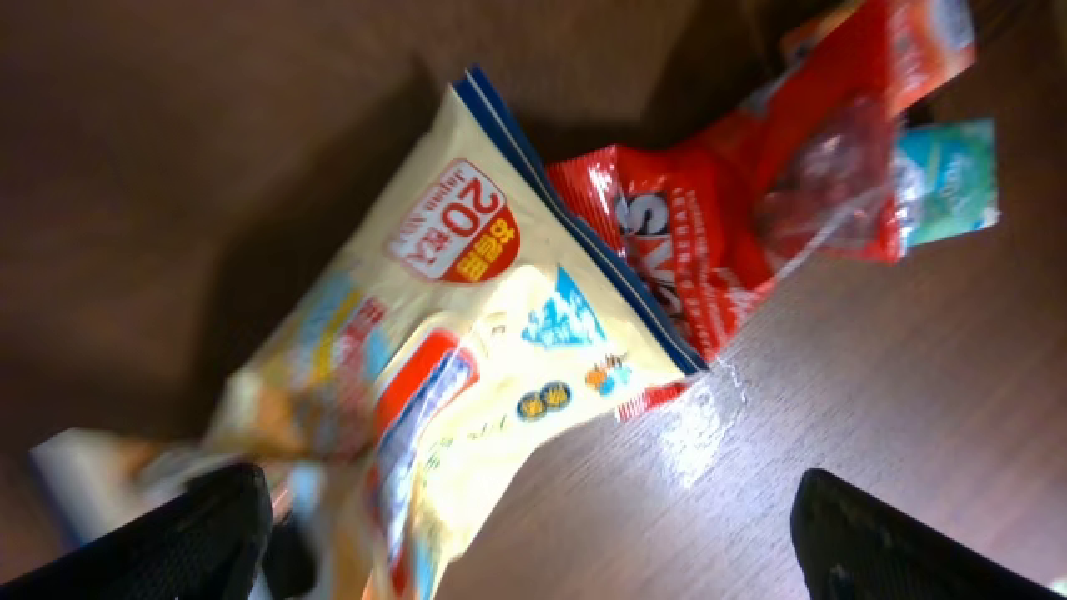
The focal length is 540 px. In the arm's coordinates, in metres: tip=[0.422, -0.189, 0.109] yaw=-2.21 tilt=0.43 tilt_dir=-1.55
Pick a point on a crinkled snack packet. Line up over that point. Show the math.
Crinkled snack packet: pixel (475, 332)
Spot straight below the gripper: (450, 381)
Error right in the image ≈ 0.008 m
Error up in the image ≈ 0.014 m
Image right, in the arm's axes = (cos(yaw), sin(yaw)) = (cos(-2.21), sin(-2.21)) = (-0.597, -0.803)
Image up, in the arm's axes = (-sin(yaw), cos(yaw)) = (0.803, -0.597)
Move = error right × image right + error up × image up = 0.008 × (-0.597, -0.803) + 0.014 × (0.803, -0.597) = (0.006, -0.015) m
Target = tip + move = (0.422, -0.189) + (0.006, -0.015) = (0.428, -0.204) m
Length of the move = √(0.006² + (-0.015)²) = 0.016 m
Lined up before moving (within 0.02 m)? 0.016 < 0.02, so yes
